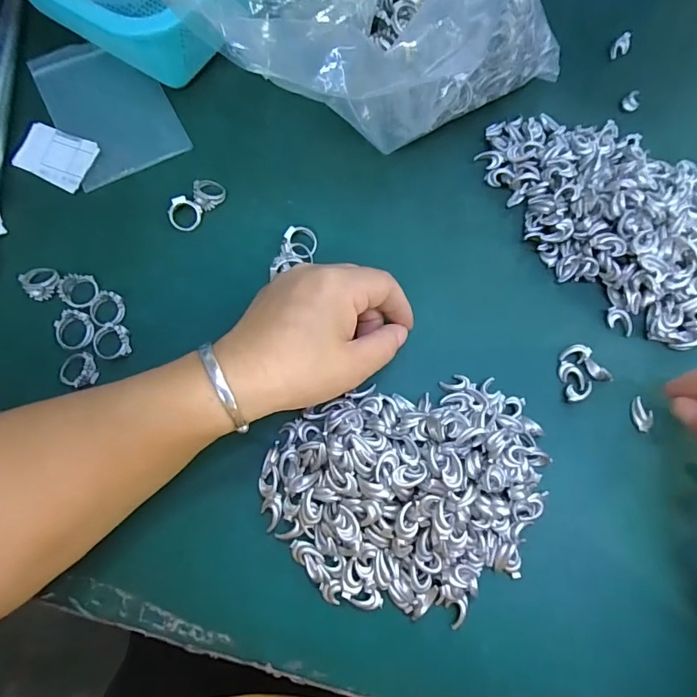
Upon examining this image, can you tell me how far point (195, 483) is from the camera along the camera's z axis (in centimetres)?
26.2

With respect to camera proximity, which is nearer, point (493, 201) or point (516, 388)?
point (516, 388)

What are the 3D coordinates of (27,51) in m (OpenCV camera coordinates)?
(-0.236, -0.218, 0.330)

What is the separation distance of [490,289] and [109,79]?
12.48 inches

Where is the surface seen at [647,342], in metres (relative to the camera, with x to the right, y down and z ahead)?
(0.196, -0.004, 0.295)

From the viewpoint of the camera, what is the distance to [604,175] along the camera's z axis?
1.006ft

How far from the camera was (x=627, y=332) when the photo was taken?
295 mm

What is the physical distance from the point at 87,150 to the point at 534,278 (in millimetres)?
317

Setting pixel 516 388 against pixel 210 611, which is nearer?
pixel 210 611

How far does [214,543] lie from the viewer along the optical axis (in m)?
0.258

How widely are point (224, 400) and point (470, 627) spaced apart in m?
0.181

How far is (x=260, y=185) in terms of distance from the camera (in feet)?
1.037

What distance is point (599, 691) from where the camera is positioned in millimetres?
244

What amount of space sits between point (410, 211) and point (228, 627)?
0.284 m

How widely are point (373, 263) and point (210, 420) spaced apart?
0.154 m

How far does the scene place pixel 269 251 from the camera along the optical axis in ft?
0.997

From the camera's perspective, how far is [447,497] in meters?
0.243

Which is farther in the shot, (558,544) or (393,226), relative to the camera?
(393,226)

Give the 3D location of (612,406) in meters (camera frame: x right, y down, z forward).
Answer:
(0.164, 0.036, 0.280)

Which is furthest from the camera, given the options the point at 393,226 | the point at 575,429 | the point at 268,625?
the point at 393,226

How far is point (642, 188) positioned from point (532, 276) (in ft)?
0.299

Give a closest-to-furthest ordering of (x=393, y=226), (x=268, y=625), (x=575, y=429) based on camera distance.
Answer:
(x=268, y=625)
(x=575, y=429)
(x=393, y=226)

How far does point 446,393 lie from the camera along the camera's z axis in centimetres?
28.0
